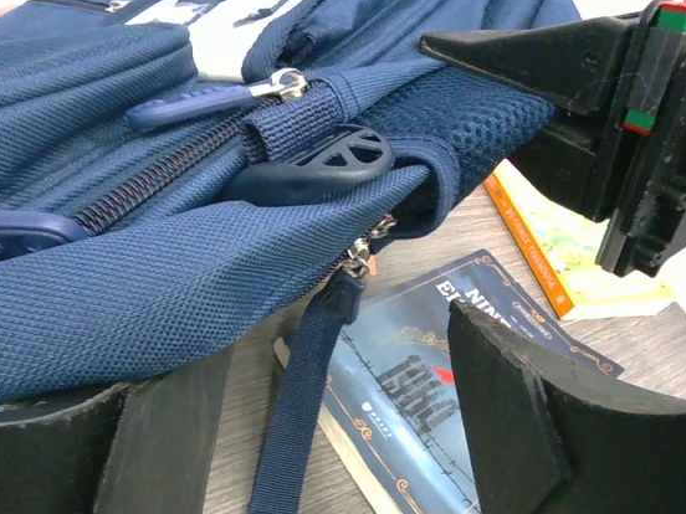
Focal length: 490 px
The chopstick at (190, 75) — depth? no chopstick in this image
What's the range from the camera to the zipper at (177, 163)? 0.115 m
Say whether the blue book at (420, 412) is located less than 0.2 m from the camera that shot this. no
Depth to point (188, 232), please. 0.092 m
